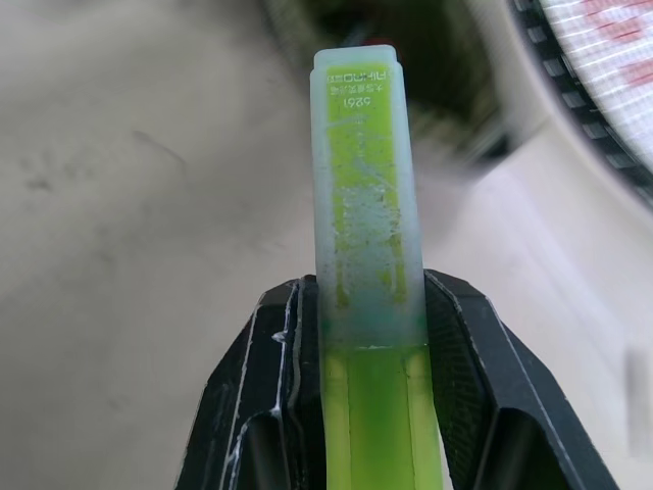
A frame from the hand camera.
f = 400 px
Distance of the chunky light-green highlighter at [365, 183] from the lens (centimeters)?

9cm

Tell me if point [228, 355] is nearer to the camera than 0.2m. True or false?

true

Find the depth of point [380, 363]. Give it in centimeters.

8cm

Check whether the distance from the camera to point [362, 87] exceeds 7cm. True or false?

true

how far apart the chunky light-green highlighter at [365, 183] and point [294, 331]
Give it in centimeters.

4cm

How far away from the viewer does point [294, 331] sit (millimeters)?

73mm

